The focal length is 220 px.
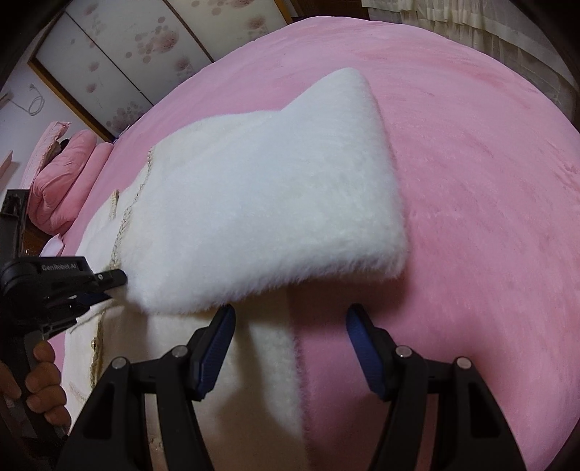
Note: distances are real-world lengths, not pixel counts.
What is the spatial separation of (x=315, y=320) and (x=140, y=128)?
1139 millimetres

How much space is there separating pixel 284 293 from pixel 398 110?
0.195 metres

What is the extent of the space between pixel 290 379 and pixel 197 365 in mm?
60

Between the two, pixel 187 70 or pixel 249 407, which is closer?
pixel 249 407

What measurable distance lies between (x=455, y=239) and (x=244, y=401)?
6.39 inches

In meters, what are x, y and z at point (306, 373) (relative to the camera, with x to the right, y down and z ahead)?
(0.009, 0.069, 0.110)

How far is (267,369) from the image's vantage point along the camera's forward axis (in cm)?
11.6

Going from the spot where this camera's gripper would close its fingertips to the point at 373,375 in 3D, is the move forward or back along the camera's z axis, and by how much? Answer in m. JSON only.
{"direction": "back", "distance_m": 0.055}

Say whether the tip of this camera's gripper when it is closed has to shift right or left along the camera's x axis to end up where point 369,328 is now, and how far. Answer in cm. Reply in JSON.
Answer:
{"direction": "right", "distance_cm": 3.4}

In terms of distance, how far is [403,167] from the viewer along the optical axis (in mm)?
139

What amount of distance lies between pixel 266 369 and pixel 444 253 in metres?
0.125

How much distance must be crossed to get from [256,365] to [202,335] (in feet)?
0.156

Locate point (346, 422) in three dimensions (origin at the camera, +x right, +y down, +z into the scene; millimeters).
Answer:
(30, 93, 89)

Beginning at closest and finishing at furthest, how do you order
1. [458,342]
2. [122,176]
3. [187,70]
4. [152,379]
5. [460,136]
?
[152,379] → [458,342] → [460,136] → [122,176] → [187,70]

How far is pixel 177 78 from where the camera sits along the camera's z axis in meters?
1.304

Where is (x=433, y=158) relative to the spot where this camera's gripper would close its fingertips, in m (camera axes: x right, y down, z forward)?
(0.107, -0.104, 0.003)

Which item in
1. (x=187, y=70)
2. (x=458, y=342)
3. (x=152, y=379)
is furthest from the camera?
(x=187, y=70)

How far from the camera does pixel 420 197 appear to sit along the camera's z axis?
0.414 ft

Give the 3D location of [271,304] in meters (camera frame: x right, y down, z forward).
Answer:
(-0.012, 0.035, 0.133)

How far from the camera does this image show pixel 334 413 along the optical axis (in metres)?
0.094

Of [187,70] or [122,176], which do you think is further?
[187,70]

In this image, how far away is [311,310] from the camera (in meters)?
0.125

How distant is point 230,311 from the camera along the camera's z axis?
113mm

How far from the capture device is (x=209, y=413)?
0.113 m

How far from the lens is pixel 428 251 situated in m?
0.112

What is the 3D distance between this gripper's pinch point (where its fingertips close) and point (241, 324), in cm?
3.5
